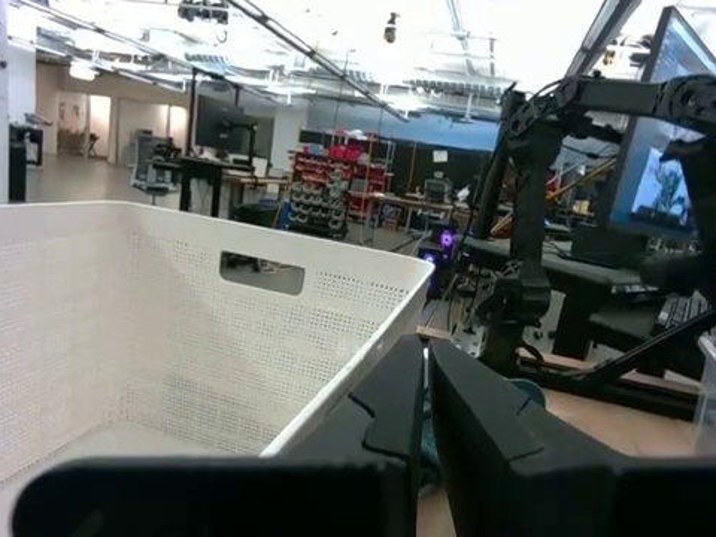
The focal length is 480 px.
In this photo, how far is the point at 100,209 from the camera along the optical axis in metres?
0.42

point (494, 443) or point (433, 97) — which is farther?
point (433, 97)

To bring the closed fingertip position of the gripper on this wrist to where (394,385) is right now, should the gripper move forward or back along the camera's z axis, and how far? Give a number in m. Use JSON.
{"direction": "back", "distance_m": 0.028}

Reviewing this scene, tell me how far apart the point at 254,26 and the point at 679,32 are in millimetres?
4976

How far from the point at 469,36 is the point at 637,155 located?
443.3 centimetres

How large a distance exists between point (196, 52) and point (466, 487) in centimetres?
577.9

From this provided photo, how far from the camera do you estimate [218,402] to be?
0.44 m

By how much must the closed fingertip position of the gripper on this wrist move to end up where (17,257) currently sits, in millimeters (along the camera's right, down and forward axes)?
(-253, -28, 238)

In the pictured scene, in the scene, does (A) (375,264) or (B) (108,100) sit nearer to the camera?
(A) (375,264)

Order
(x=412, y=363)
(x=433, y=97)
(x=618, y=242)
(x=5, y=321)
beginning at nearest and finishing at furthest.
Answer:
1. (x=412, y=363)
2. (x=5, y=321)
3. (x=618, y=242)
4. (x=433, y=97)

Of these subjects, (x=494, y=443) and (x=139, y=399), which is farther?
(x=139, y=399)

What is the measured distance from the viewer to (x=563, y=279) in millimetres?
1013

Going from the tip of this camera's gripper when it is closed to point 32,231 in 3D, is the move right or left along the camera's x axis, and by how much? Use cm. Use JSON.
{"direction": "left", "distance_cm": 25.1}

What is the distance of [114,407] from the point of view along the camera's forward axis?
0.45 metres

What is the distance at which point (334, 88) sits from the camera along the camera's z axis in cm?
511.6

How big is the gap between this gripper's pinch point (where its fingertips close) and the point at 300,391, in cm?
32.4

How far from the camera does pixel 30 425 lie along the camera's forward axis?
371mm

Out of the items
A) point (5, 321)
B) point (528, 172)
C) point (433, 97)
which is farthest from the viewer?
point (433, 97)

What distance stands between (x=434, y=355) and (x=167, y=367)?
16.25 inches

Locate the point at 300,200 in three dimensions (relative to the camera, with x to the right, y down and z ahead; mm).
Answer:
(-531, -634, 4572)

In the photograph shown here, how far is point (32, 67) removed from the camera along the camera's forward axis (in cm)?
498.5

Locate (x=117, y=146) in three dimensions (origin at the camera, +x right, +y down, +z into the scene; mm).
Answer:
(-2511, -1270, 5162)

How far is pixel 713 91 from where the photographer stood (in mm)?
469

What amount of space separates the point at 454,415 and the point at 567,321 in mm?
1039

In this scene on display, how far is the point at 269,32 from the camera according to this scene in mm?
5037

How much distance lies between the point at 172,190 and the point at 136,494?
3.91 m

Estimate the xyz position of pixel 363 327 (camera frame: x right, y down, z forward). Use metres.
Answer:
(0.005, 0.048, 0.392)
